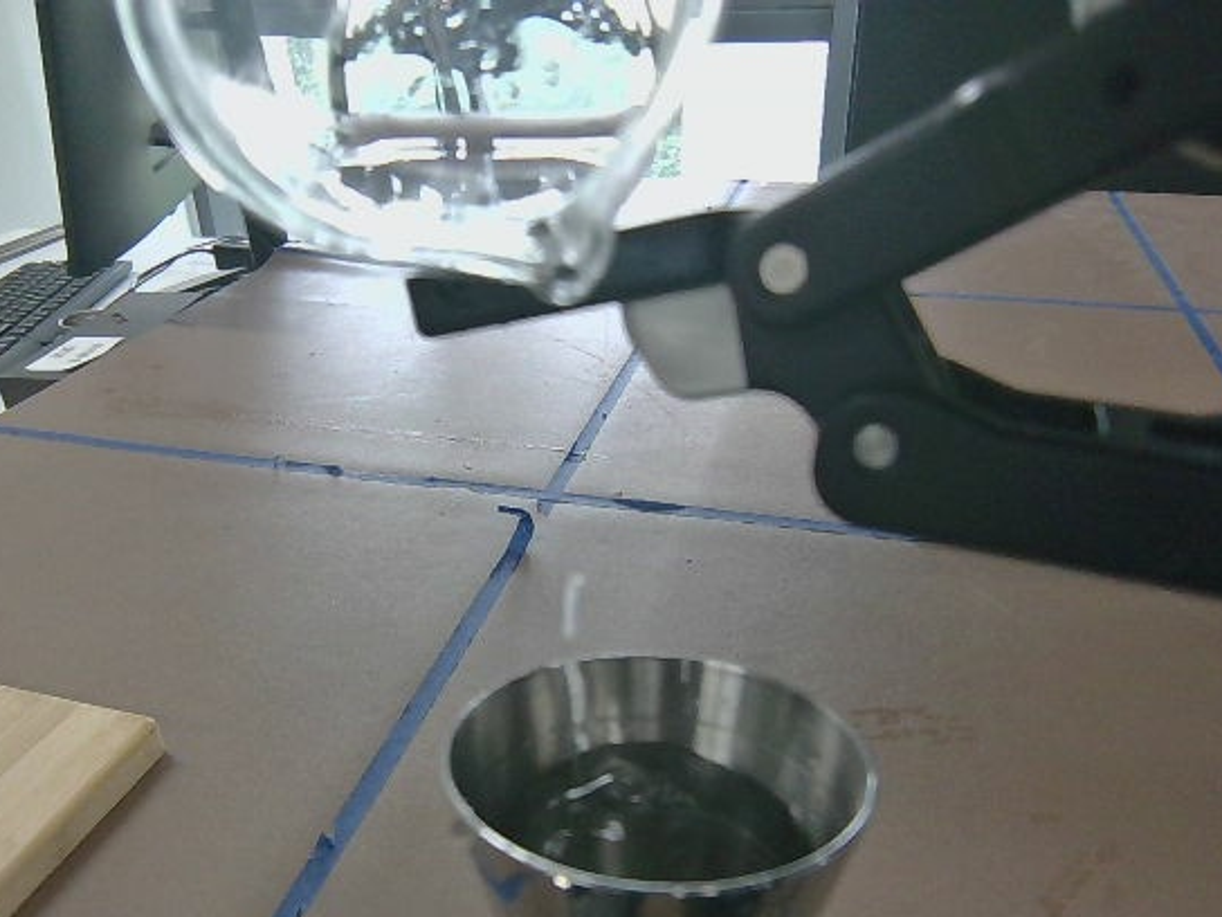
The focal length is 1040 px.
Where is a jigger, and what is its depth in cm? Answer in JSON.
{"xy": [666, 810], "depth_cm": 13.2}
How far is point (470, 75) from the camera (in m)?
0.096
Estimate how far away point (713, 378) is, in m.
0.114
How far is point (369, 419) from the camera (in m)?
0.685
